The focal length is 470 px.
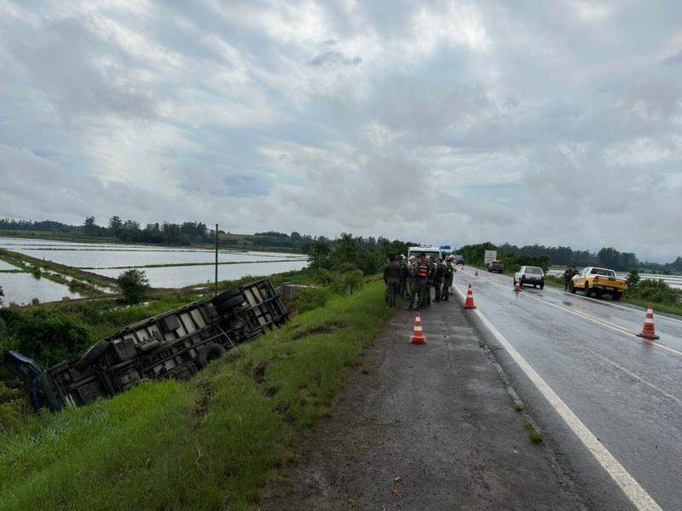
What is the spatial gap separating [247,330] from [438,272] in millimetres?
7773

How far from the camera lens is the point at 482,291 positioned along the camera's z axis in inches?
985

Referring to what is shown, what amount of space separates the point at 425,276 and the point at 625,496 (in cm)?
1199

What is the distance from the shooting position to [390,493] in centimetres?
377

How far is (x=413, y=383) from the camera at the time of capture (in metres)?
6.91

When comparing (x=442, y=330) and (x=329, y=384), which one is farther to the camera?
(x=442, y=330)

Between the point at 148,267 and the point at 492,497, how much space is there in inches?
2854

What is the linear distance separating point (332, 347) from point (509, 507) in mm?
5077

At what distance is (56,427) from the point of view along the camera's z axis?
26.5ft

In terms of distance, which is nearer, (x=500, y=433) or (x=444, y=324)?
(x=500, y=433)

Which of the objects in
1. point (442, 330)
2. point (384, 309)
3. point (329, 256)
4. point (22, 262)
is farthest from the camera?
point (329, 256)

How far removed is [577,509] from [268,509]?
2.34 m

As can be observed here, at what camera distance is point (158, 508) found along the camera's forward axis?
3.50 meters

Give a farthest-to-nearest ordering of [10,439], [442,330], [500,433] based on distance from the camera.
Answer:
[442,330]
[10,439]
[500,433]

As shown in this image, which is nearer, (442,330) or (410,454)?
(410,454)

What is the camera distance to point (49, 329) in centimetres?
1947

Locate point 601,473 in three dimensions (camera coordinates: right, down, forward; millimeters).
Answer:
(2304, 1934, 4152)

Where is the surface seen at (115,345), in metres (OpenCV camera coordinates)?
(-6.10, 2.43, 12.70)

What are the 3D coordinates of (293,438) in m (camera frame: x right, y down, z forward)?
(-0.49, 1.87, 4.81)

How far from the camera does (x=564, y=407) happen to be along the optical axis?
19.5 ft

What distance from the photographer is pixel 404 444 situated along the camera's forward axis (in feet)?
15.5

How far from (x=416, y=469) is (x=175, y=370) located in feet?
36.0

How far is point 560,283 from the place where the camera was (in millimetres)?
42656
